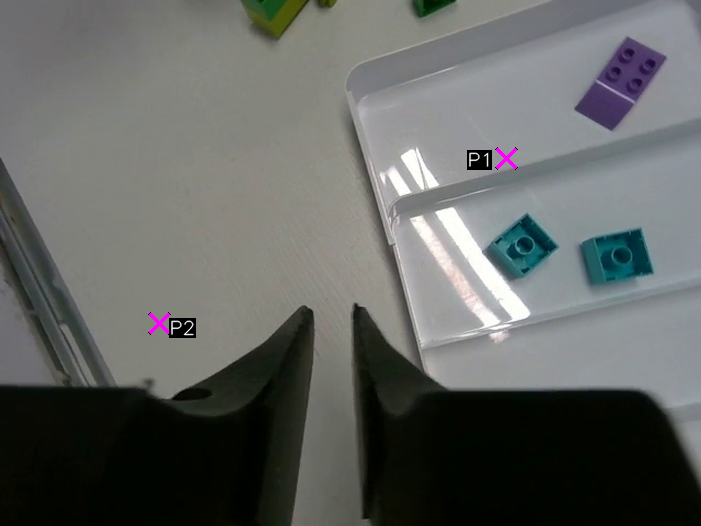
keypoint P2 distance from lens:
0.350 meters
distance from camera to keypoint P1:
0.323 meters
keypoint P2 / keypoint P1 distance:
0.304 meters
